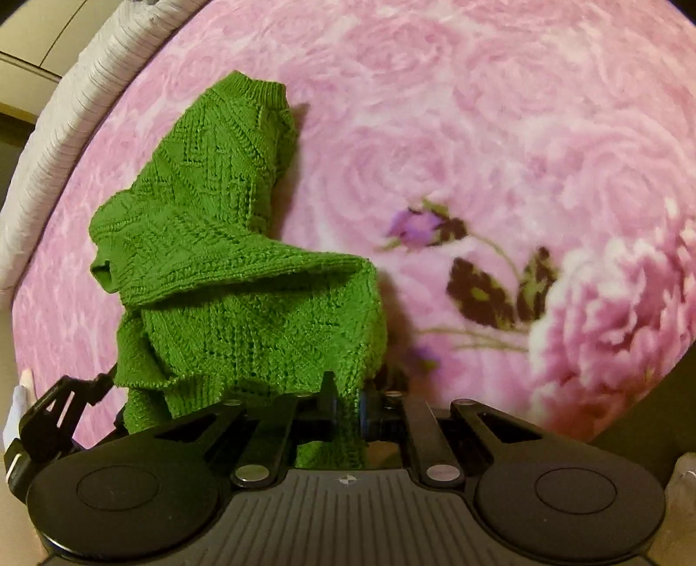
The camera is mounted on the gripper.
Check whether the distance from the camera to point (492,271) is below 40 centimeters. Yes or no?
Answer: yes
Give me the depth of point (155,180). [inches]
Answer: The camera is 9.7 inches from point (155,180).
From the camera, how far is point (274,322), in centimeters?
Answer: 18.8 centimeters.
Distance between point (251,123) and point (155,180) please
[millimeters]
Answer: They're about 110 millimeters apart.
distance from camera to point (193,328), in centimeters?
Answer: 19.5 centimeters or so.
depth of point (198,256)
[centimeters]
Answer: About 18.2 centimeters from the camera.
